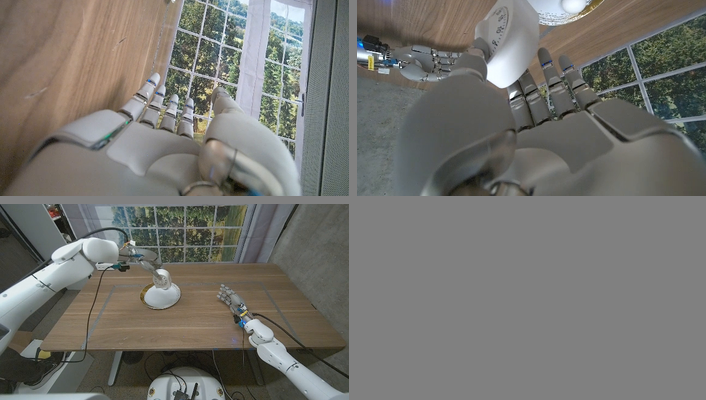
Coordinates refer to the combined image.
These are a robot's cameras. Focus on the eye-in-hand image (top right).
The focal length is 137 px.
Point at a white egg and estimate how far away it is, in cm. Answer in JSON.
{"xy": [575, 2], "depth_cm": 32.0}
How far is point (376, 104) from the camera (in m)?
0.67
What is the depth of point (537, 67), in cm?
63.3
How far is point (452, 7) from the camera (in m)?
0.36
